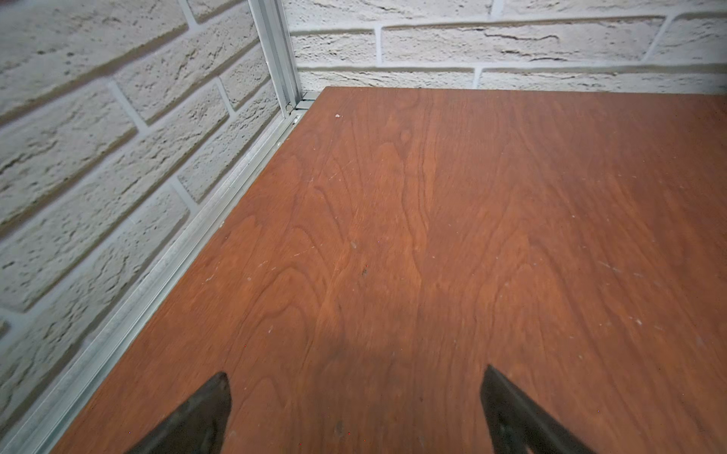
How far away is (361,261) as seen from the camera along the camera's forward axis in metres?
0.203

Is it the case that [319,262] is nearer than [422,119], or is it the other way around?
[319,262]

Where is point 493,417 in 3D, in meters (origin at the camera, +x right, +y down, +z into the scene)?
(0.046, 0.057, 0.086)

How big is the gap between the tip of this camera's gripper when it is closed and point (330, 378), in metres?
0.068

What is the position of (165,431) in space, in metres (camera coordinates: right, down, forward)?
(-0.050, 0.047, 0.066)

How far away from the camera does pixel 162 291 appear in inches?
10.48

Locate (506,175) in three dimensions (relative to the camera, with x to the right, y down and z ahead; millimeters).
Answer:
(144, -55, 245)

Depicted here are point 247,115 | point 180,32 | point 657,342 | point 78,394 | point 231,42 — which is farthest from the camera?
point 247,115

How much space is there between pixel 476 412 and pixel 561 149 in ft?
0.841

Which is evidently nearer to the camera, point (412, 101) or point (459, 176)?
point (459, 176)

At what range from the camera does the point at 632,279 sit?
0.562 feet

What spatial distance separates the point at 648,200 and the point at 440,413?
239 millimetres

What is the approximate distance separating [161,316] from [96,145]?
0.475 feet

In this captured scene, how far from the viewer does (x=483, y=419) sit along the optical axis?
0.134 meters

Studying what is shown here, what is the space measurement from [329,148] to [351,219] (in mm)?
115

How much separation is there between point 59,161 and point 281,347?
0.211 meters

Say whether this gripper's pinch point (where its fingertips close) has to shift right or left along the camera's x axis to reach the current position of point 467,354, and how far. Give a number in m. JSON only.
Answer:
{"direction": "right", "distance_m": 0.067}

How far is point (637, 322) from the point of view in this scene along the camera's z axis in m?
0.155

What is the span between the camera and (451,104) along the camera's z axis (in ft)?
1.096

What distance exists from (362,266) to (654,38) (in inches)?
16.47

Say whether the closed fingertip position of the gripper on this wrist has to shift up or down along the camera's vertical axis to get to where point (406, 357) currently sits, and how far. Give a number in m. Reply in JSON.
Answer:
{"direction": "down", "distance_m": 0.018}

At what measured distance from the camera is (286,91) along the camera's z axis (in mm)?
429

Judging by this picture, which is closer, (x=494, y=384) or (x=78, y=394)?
(x=494, y=384)

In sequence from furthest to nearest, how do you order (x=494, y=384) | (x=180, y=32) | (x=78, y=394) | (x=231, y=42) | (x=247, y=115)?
1. (x=247, y=115)
2. (x=231, y=42)
3. (x=180, y=32)
4. (x=78, y=394)
5. (x=494, y=384)

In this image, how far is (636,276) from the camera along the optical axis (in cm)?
17.2

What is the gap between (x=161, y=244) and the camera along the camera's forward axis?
27.8cm

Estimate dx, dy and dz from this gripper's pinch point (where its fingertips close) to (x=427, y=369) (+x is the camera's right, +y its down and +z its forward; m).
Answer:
(0.042, 0.022, 0.057)
